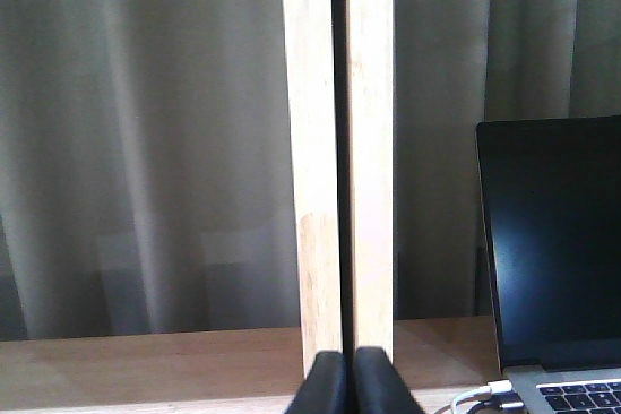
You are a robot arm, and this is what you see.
how far ahead of the gripper tips is the laptop along its axis
1. 20 cm
2. 11 cm
3. 35 cm

3.

What left-right shift would put the TCP in line with the laptop?
1. left: 22 cm
2. right: 22 cm

2.

